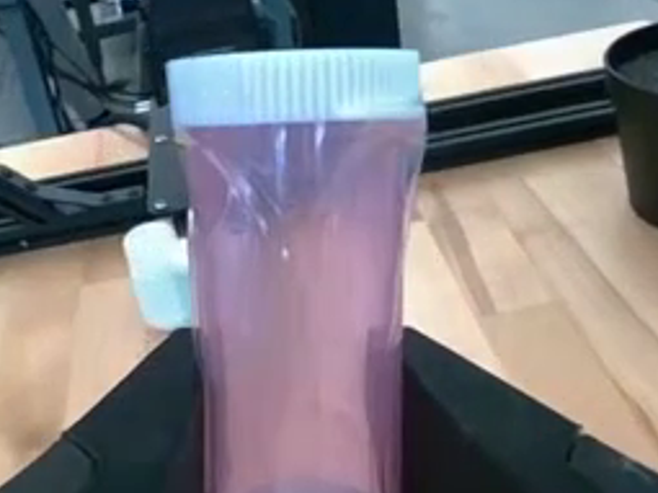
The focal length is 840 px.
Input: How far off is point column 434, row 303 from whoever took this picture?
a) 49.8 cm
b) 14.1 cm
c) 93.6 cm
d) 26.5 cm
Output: a
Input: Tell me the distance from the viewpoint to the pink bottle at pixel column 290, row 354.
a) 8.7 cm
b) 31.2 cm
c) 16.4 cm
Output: a
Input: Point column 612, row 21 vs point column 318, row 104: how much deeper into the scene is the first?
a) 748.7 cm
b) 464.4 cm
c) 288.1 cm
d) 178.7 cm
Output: c
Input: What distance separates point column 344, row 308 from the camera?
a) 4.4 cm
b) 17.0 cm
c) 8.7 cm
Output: c
